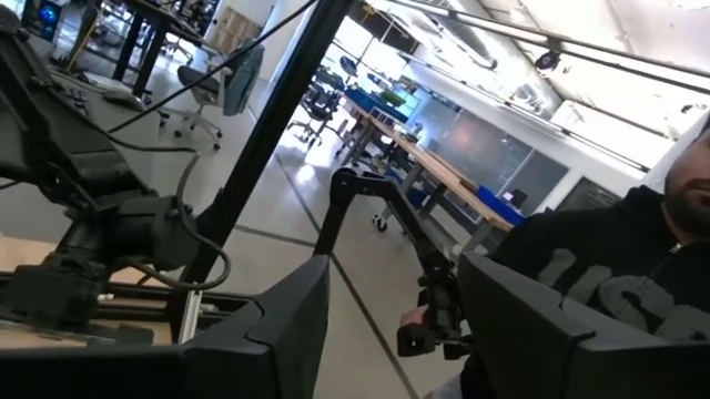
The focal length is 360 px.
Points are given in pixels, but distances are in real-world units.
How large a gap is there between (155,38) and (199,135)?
0.95m

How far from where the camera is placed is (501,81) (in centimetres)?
546.4

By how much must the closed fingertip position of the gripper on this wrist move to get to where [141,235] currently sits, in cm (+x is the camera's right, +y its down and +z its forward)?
(-23.2, 1.5, 25.6)

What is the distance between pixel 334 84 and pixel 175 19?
2.92m

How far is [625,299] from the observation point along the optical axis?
0.55 m

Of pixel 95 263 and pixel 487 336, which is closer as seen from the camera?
pixel 487 336

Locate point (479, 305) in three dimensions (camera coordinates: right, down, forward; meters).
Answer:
(0.031, 0.026, 0.091)

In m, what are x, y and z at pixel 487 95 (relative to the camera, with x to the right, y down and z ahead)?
(2.020, -1.665, 5.580)

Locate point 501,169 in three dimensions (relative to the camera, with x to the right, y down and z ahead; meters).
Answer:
(2.110, -0.492, 5.252)

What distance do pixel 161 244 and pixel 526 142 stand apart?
565.1 cm

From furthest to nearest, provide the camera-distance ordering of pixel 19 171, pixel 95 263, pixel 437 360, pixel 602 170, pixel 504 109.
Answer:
pixel 504 109 → pixel 602 170 → pixel 437 360 → pixel 19 171 → pixel 95 263

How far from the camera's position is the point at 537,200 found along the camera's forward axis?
5.02m

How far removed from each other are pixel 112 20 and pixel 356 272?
3339mm

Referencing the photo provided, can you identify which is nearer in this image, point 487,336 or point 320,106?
point 487,336

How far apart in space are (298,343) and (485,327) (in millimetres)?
46

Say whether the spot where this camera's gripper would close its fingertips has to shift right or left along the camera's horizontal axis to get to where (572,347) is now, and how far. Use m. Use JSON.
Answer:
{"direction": "right", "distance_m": 0.024}

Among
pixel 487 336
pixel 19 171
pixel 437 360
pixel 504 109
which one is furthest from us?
pixel 504 109

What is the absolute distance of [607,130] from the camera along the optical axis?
15.830 ft

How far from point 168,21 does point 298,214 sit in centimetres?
194.8

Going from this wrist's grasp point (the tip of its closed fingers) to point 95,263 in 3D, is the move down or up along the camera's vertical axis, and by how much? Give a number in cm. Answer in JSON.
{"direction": "down", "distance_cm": 4.2}

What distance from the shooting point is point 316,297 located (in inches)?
3.39

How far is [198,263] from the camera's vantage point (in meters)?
0.64

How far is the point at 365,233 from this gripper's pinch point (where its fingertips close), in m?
3.93

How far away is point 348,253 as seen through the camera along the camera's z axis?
3399 millimetres

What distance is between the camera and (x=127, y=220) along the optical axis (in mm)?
370

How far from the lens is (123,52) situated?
3.19 metres

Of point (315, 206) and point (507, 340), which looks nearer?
point (507, 340)
